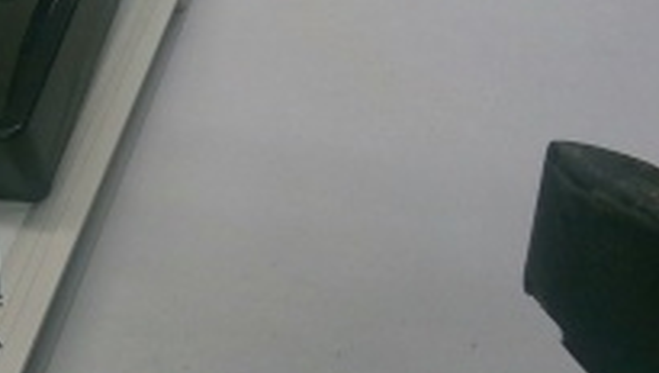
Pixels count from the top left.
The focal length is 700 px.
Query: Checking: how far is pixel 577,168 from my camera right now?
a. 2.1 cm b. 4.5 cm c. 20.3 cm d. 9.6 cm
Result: d
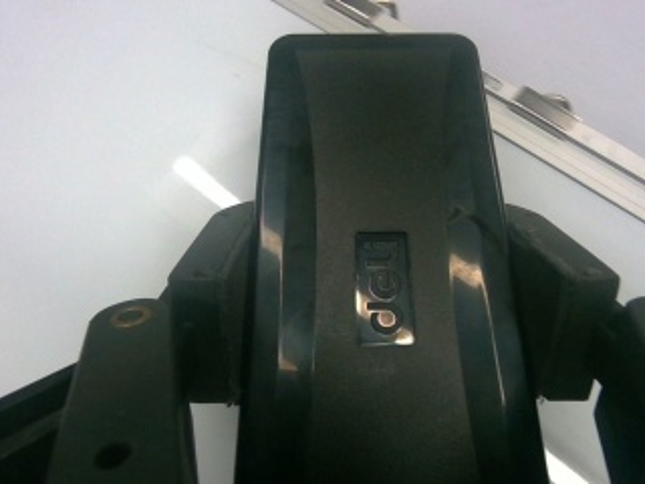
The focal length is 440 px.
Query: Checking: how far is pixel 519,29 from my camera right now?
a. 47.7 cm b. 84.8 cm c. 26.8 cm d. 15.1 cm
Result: d
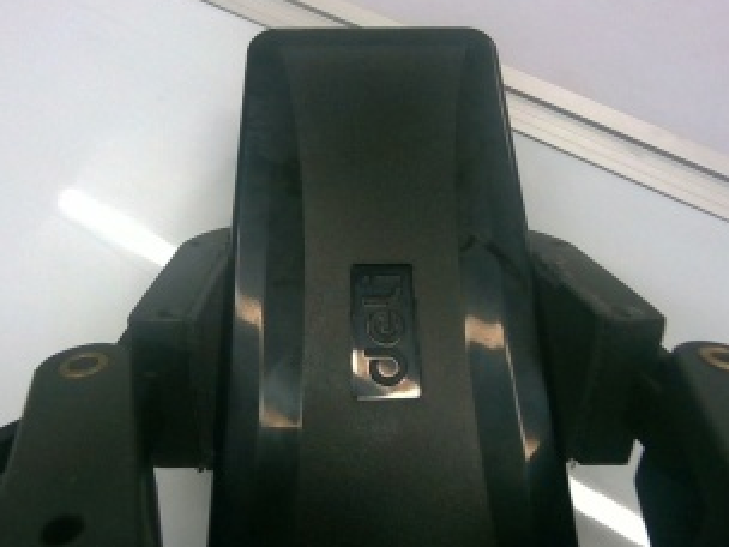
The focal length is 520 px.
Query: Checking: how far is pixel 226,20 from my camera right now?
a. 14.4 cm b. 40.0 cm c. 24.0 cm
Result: a
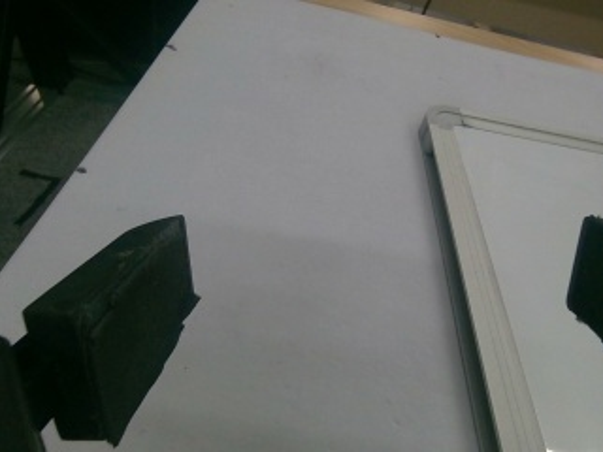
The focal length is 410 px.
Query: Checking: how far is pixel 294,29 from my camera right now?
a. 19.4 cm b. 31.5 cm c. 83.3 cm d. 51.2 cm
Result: b
